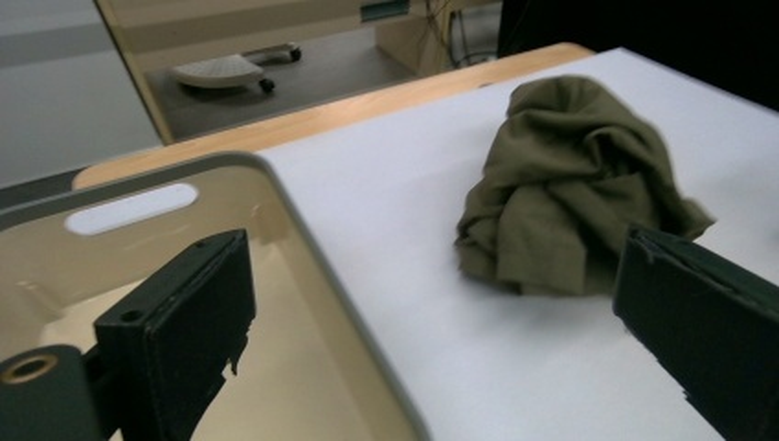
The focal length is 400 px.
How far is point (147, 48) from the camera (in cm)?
121.6
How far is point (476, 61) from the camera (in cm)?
201.5
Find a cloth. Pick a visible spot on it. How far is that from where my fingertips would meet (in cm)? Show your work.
Where the fingertips would meet: pixel (423, 247), depth ≈ 11.4 cm
Cloth: pixel (568, 193), depth ≈ 27.4 cm
Ahead = object depth - fingertip depth = 27.4 - 11.4 = 16.0 cm
Right of the fingertips ≈ 11.4 cm
Down from the fingertips ≈ -2.6 cm
Distance = sqrt(ahead^2 + right^2 + down^2) = sqrt(16.0^2 + 11.4^2 + (-2.6)^2) = 19.8 cm
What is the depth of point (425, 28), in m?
1.691
